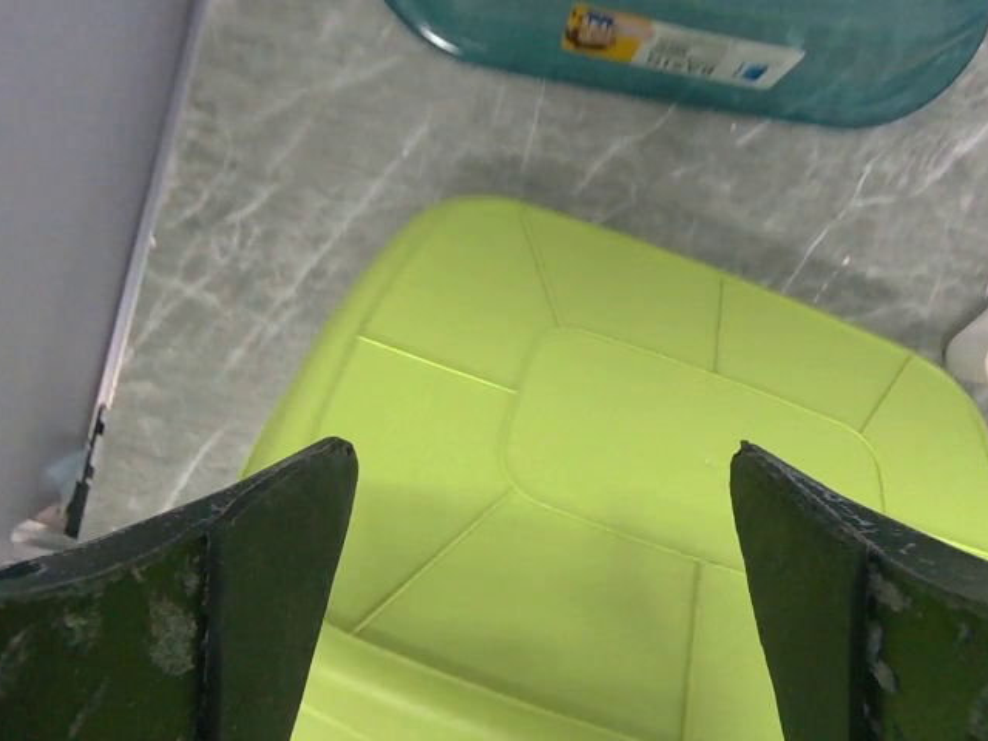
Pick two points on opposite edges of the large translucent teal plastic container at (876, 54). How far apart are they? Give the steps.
Real size ≈ 29.5 cm
Opposite edges: (476, 63), (967, 63)
Apparent size = 967 - 476 = 491 px
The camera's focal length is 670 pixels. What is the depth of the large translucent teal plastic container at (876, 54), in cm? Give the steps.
Depth = focal length × real size / apparent size = 670 × 29.5 / 491 = 40.3 cm
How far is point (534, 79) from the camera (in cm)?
38.8
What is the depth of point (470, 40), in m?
0.38
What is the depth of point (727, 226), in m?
0.41
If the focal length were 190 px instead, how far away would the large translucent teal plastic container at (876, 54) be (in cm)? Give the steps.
Depth = focal length × real size / apparent size = 190 × 29.5 / 491 = 11.4 cm
